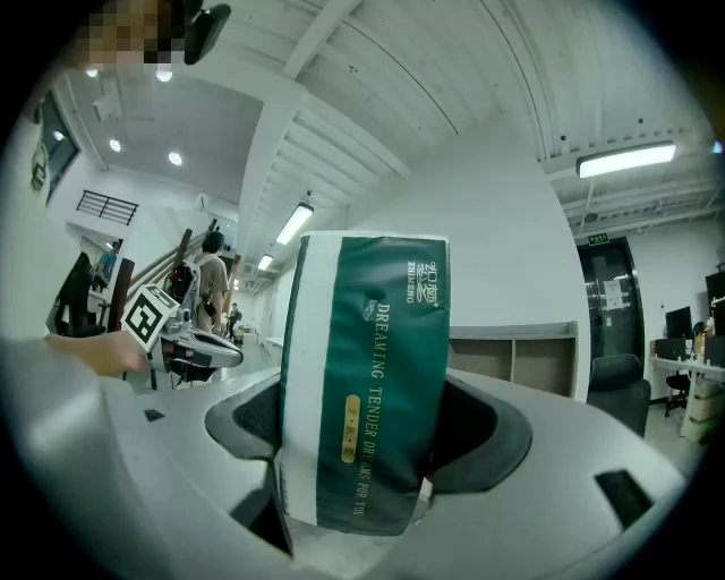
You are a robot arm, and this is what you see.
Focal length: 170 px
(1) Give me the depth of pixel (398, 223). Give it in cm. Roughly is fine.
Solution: 144
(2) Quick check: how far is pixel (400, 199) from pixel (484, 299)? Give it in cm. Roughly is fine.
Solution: 115
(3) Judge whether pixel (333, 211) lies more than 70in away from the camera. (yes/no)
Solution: Yes
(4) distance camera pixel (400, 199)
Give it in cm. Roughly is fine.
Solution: 147
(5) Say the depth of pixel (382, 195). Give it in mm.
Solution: 1703
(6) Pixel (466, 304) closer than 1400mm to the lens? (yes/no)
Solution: Yes
